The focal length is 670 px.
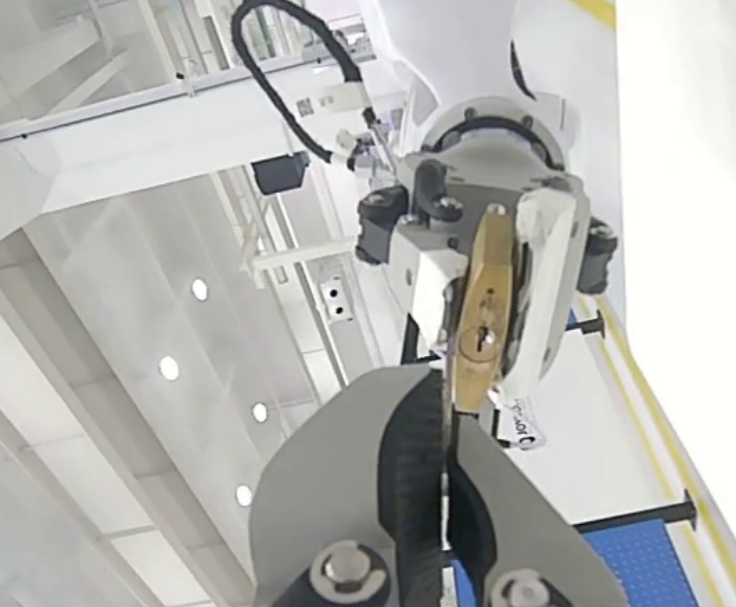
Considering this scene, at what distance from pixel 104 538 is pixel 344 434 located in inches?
192.19

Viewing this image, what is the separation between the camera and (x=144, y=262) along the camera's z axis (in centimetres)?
502.8

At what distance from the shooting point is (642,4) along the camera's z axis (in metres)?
0.587

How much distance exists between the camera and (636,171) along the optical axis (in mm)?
679

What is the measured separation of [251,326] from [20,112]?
7.210 ft

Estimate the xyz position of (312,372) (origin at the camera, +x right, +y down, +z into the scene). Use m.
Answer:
(-0.496, 0.618, 6.067)

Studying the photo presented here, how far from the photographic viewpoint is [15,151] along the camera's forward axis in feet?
12.538

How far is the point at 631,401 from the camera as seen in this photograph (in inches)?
121.81

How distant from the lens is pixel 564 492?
2.732 meters

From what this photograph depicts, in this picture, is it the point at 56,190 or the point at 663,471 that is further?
the point at 56,190

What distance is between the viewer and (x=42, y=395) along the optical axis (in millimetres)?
3960

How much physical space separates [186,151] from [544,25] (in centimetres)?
212.2

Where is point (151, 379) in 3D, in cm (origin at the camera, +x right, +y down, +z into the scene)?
(-150.9, 53.7, 484.0)

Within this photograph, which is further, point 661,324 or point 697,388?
point 661,324

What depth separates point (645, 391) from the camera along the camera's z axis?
9.635 ft

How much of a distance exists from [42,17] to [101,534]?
139.71 inches

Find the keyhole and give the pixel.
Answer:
(484,334)

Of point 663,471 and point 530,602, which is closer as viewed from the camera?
point 530,602
